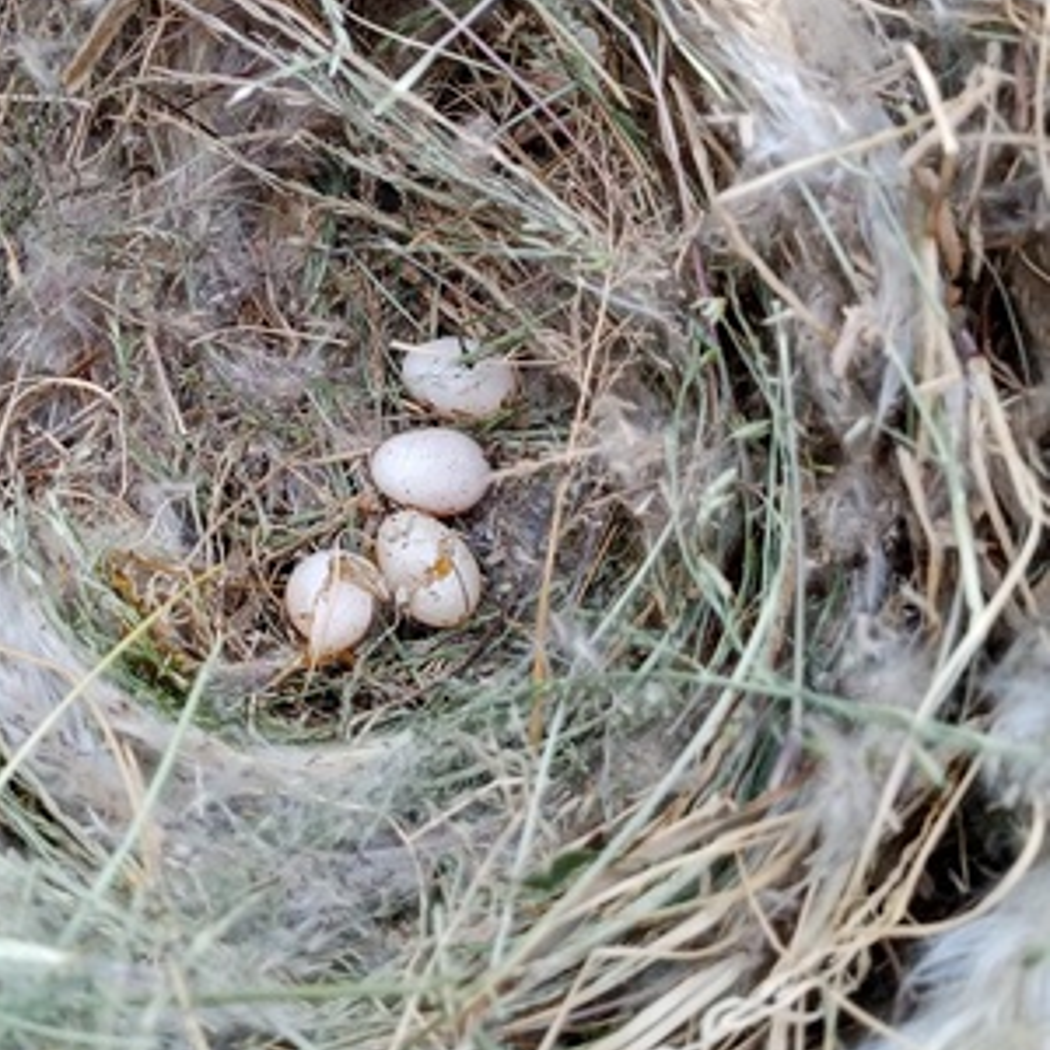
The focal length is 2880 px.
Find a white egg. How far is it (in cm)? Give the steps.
Pixel: (428, 568)
Endpoints: (390, 516), (463, 621)
Size in the image = sqrt((463 - 390)^2 + (621 - 516)^2) = 128 px
Real size ≈ 1.6 cm
Depth = focal length * real size / size in the image = 2880 * 1.6 / 128 = 36.0 cm
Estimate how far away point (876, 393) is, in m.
0.316
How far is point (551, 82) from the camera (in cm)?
35.3
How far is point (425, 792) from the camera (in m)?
0.337
